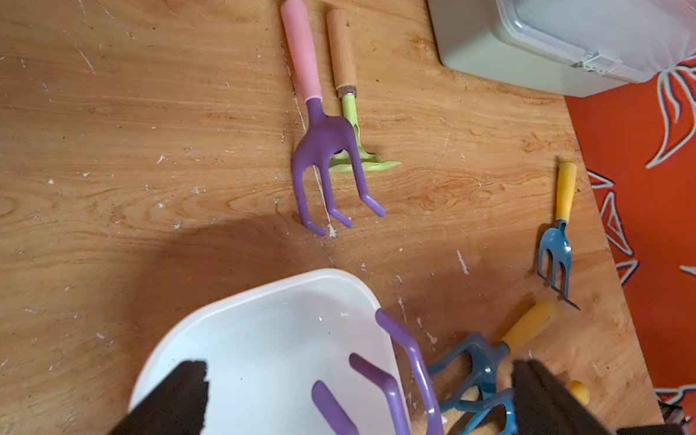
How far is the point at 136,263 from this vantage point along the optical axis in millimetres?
270

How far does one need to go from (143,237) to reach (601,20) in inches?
20.16

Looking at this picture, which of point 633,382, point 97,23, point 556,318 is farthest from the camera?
point 633,382

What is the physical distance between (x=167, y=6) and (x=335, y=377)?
30.9 centimetres

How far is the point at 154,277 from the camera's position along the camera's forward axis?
275 millimetres

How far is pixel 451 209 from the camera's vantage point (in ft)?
1.505

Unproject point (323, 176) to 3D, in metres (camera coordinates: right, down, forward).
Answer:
(-0.021, -0.035, 0.334)

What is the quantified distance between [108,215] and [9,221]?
0.049 metres

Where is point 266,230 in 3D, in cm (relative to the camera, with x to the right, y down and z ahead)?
(-6.6, 0.7, 32.5)

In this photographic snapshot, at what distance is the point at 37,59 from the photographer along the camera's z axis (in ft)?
0.823

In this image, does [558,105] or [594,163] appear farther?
[594,163]

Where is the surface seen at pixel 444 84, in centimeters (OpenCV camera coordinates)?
(12.7, -16.6, 49.7)

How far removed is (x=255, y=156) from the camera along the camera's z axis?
33.0 centimetres

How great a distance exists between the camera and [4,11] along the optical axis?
0.243 metres

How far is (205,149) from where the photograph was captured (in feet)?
1.006

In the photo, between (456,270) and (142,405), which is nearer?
(142,405)

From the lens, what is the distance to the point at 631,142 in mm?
687

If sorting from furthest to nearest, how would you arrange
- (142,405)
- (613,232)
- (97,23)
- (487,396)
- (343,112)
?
(613,232) → (487,396) → (343,112) → (97,23) → (142,405)

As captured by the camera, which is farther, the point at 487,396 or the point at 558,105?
the point at 558,105

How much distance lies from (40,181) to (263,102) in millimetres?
167

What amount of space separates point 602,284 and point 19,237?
711mm

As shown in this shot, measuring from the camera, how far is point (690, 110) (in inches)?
24.18

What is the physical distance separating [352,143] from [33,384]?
240 millimetres
